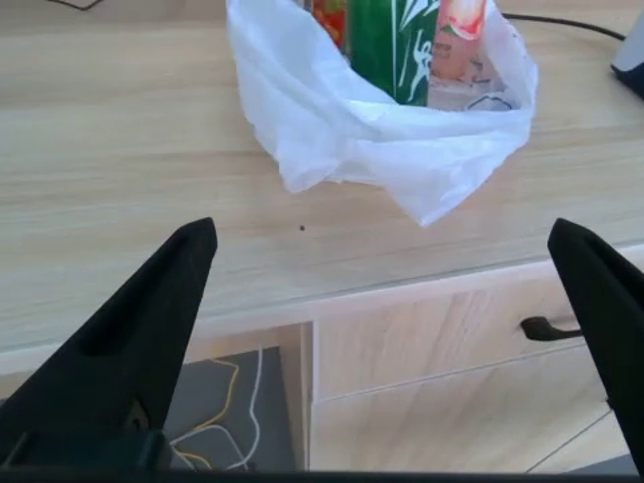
The z-distance from the camera to pixel (577, 376) is 46.1 cm.
The range from the camera to pixel (20, 93) is 38.0 cm.
A straight line from pixel (20, 93) to pixel (577, 376) would be 59.7 cm long.
The range from the camera to pixel (103, 458) is 6.5 cm.
